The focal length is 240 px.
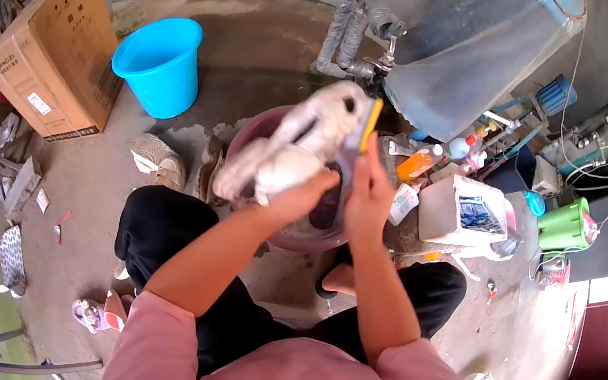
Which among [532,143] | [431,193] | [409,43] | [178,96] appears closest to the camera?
[409,43]

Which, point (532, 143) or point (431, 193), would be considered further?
point (532, 143)

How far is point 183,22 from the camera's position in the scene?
1.950 feet

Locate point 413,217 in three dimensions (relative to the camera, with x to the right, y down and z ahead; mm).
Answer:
(342, 85, 695)

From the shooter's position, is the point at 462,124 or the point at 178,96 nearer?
the point at 462,124

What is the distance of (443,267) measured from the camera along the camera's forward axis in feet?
1.549

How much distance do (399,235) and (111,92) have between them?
4.121 feet

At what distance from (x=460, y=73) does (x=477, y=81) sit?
0.050m

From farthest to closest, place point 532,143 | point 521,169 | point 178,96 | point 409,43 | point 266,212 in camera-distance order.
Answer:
1. point 532,143
2. point 521,169
3. point 178,96
4. point 409,43
5. point 266,212

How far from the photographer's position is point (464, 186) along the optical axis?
57.1 centimetres

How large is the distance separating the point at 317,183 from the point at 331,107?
8.2 centimetres

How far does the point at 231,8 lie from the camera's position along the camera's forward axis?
1.112m

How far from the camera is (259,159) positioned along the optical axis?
0.244 m

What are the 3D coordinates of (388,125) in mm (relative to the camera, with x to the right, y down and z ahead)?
(402, -311, 1076)

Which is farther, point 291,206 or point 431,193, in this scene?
point 431,193

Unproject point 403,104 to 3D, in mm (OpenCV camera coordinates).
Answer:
(303, -260, 656)

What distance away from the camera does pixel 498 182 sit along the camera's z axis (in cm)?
93.2

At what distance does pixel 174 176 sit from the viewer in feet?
2.222

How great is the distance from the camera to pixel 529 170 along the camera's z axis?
80.7cm

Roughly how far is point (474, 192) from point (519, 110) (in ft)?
7.151

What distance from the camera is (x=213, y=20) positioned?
107.9 centimetres

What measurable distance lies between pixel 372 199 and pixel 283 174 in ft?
0.350

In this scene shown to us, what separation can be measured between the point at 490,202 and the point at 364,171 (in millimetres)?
642
